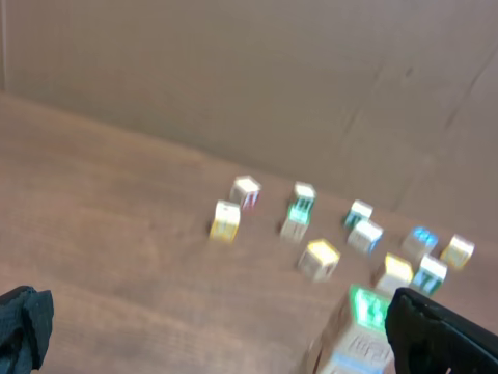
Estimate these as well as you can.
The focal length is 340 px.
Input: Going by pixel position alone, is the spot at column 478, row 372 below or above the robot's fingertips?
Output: Below
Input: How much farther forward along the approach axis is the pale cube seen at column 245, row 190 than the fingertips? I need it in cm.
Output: 35.8 cm
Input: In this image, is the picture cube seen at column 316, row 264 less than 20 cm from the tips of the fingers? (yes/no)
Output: No
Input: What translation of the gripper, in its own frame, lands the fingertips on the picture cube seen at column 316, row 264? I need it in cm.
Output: 12.7 cm to the right; 17.8 cm down; 23.9 cm forward
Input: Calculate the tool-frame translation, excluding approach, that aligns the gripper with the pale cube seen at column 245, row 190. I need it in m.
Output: 0.054 m to the right; 0.143 m down
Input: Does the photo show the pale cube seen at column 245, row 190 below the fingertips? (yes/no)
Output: No
